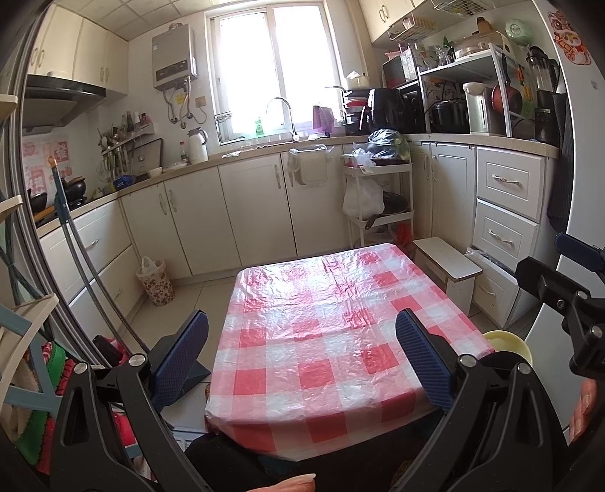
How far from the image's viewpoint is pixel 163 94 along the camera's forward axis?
4.416 feet

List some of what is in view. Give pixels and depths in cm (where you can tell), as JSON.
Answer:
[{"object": "white trolley", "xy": [384, 169], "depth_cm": 108.6}, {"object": "plastic liner", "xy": [149, 265], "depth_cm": 124.1}, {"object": "small white stool", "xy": [448, 260], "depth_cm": 85.4}, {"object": "mop handle", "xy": [76, 242]}]

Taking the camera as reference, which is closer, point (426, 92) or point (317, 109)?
point (426, 92)

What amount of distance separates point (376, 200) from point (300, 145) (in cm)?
51.7

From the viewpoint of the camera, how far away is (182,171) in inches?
47.30

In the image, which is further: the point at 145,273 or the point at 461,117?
the point at 145,273

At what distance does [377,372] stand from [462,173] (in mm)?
929

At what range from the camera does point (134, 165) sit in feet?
4.66

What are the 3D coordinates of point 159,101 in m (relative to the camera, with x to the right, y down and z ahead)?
(-1.147, -1.191, 1.370)

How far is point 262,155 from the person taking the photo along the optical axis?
4.065 feet

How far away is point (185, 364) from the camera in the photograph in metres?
0.08

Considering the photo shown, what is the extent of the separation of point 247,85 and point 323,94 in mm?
641

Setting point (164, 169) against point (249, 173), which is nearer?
point (249, 173)

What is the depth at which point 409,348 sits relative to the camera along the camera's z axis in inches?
3.67

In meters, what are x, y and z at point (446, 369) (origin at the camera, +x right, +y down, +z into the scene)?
(0.053, 0.044, 0.063)

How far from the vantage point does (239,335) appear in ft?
1.47

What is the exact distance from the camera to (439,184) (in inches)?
39.28

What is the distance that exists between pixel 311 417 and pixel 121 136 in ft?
7.01
